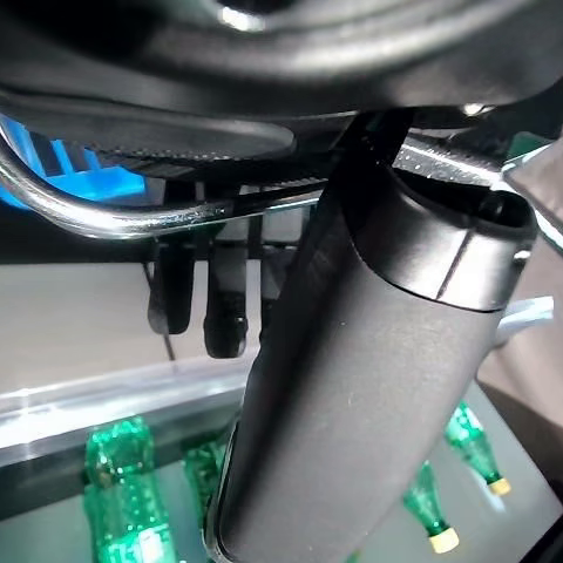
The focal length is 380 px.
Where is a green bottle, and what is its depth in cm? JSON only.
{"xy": [124, 507], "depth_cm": 32.2}
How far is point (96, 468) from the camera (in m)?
0.339
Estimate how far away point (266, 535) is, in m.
0.087
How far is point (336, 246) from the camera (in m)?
0.067
